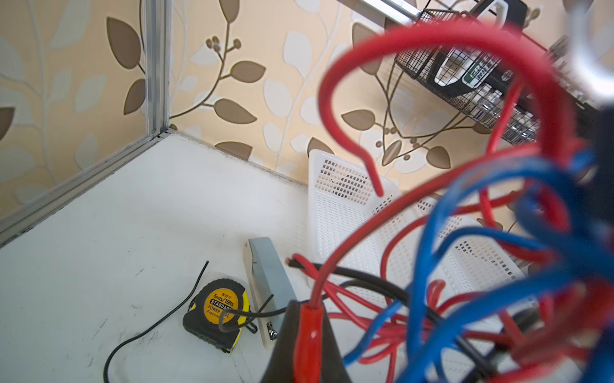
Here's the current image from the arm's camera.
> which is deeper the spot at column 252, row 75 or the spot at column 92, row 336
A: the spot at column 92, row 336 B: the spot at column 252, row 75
B
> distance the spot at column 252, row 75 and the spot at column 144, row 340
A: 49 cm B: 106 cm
A
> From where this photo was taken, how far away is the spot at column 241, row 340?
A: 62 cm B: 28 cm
B
